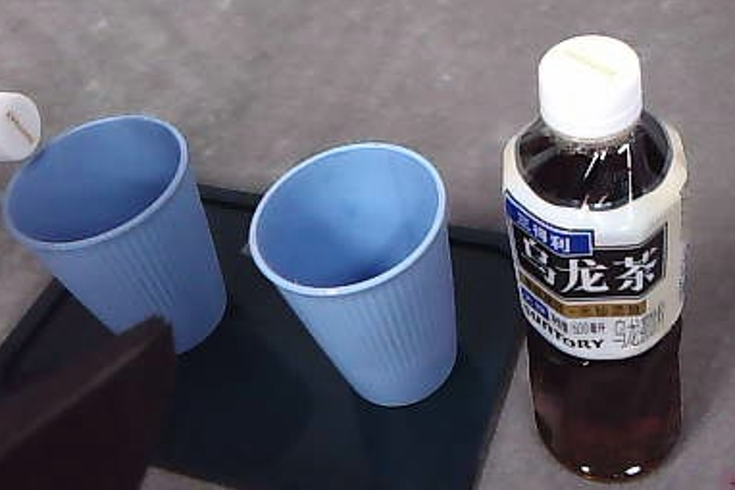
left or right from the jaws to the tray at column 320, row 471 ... left
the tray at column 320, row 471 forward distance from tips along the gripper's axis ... 21 centimetres
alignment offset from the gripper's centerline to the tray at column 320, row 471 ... left: 7 centimetres; down: 21 centimetres
